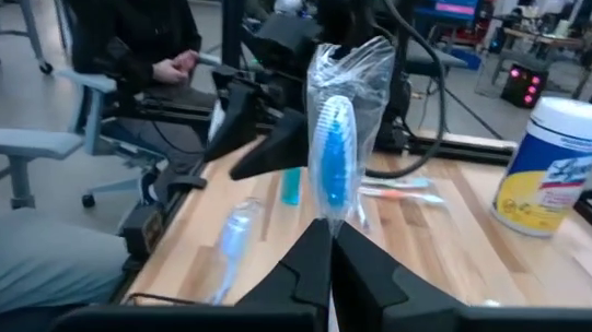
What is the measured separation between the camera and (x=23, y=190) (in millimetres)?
901

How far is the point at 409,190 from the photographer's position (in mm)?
686

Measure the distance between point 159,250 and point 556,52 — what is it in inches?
256.61

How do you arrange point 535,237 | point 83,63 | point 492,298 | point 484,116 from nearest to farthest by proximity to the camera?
point 492,298, point 535,237, point 83,63, point 484,116

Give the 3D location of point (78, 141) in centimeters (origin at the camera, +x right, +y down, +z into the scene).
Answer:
(-50.9, -5.8, 82.8)

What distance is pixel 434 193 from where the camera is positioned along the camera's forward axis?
0.689 meters

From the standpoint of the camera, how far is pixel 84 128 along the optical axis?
1526 millimetres

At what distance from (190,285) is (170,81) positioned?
124.7cm

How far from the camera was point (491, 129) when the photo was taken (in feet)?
12.265

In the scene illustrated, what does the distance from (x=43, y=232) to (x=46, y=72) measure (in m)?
3.794

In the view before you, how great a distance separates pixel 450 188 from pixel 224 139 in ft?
1.789

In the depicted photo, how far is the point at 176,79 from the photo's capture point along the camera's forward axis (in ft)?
4.927

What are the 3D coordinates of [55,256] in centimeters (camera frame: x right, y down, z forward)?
(-47.5, 17.8, 69.2)

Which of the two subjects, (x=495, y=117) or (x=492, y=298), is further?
(x=495, y=117)

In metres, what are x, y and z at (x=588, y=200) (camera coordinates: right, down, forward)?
(0.581, 0.069, 0.700)

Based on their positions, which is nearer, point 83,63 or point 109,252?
point 109,252

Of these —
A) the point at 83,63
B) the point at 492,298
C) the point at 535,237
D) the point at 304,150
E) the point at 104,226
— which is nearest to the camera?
the point at 304,150

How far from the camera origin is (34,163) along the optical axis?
2.205 meters

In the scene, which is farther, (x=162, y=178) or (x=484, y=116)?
(x=484, y=116)

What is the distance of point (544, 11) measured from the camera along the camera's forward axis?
5.299 meters

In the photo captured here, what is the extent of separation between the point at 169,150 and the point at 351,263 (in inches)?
56.70

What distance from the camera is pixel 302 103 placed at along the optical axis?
12.88 inches

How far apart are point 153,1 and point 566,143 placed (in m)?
1.528
